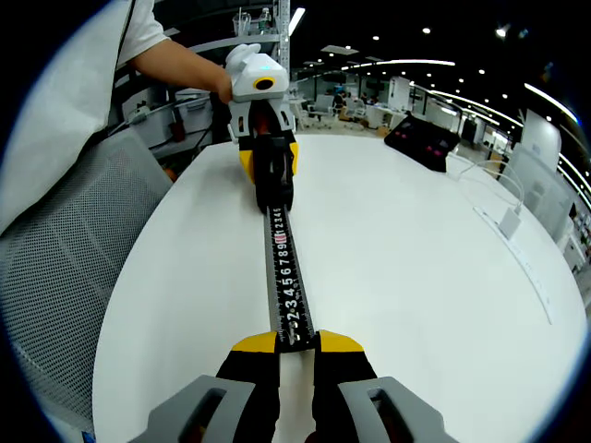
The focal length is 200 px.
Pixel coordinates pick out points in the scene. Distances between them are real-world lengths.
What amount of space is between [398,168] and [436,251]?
0.27 m

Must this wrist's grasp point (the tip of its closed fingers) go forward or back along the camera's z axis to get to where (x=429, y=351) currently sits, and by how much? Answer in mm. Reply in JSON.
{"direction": "back", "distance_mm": 20}

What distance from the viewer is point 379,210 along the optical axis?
250 millimetres

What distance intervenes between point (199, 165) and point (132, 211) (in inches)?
8.31

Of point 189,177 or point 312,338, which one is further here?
point 189,177

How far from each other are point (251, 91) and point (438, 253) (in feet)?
1.01

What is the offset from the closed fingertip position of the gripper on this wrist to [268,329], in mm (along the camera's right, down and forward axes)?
(-26, 7, 3)

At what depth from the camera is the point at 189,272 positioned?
16.4 centimetres

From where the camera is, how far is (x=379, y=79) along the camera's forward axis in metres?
3.97

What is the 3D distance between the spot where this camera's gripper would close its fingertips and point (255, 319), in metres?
0.04

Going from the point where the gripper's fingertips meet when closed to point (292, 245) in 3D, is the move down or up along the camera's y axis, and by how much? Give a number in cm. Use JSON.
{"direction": "up", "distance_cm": 5.1}

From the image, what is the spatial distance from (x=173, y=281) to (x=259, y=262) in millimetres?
88

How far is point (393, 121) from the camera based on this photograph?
3.66 m

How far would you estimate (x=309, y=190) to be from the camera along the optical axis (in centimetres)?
28.7

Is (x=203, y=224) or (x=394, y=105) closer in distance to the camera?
(x=203, y=224)

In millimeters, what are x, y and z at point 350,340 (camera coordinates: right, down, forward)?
(27, 55, 88)

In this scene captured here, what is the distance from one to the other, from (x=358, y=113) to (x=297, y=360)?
5.29 meters

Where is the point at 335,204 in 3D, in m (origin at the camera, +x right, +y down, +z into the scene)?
(0.050, -0.040, 0.259)

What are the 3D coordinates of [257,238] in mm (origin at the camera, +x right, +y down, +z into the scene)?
(-44, 5, 207)

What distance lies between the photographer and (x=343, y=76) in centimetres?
408.9

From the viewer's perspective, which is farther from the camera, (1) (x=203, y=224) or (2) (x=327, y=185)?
(2) (x=327, y=185)

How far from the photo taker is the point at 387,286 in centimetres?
15.6

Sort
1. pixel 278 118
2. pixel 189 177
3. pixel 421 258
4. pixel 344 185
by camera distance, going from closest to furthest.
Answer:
1. pixel 421 258
2. pixel 278 118
3. pixel 344 185
4. pixel 189 177

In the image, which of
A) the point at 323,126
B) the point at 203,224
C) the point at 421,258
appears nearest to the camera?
the point at 421,258

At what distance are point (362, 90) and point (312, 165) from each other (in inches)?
229.94

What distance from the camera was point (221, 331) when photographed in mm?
124

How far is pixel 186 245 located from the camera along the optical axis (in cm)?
19.4
